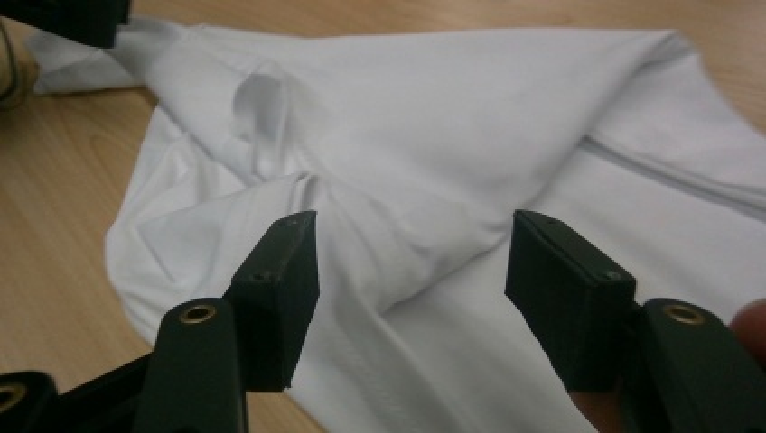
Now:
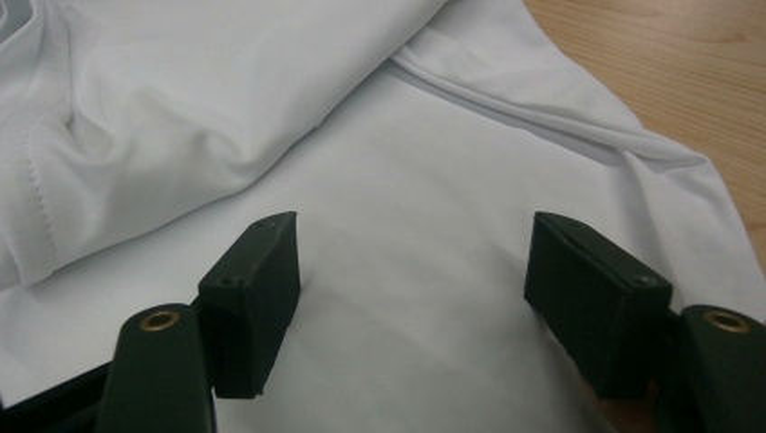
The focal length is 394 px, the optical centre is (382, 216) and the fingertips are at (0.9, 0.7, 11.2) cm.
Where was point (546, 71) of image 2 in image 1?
[743, 148]
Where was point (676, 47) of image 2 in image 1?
out of view
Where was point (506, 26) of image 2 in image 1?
[693, 101]
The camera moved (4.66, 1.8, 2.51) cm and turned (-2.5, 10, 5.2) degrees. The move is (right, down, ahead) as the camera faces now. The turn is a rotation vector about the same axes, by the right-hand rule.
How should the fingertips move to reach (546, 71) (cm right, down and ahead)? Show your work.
In image 1: (743, 148)
Lens distortion: small
Corrected for the turn = (743, 148) rotated by (2.5, -10, -5.2) degrees = (629, 114)
Disparity in x = 629 - 546 = 83 px
Pixels from centre = 629 - 382 = 247 px
Depth = (focal length * move right - pixels from centre * move ahead) / disparity = (394 * 4.66 - 247 * 2.51) / 83 = (1836.04 - 619.97) / 83 = 1216.07 / 83 = 14.7 cm
Right of the camera = (x - centre x) * depth / focal length = (546 - 382) * 14.7 / 394 = 6.1 cm
Down from the camera = (y - centre y) * depth / focal length = (71 - 216) * 14.7 / 394 = -5.4 cm
From the fingertips = (right, down, depth) - fingertips = (6.1, -5.4, 14.7) - (0.9, 0.7, 11.2) = (5.2, -6.1, 3.5) cm
Between the fingers? no
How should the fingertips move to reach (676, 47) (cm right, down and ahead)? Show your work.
In image 1: out of view, so can't triangulate
Depth ≈ 16.0 cm
Right of the camera ≈ 12.1 cm
Down from the camera ≈ -6.9 cm
From the fingertips = (right, down, depth) - fingertips = (12.1, -6.9, 16.0) - (0.9, 0.7, 11.2) = (11.2, -7.6, 4.8) cm
Between the fingers? no
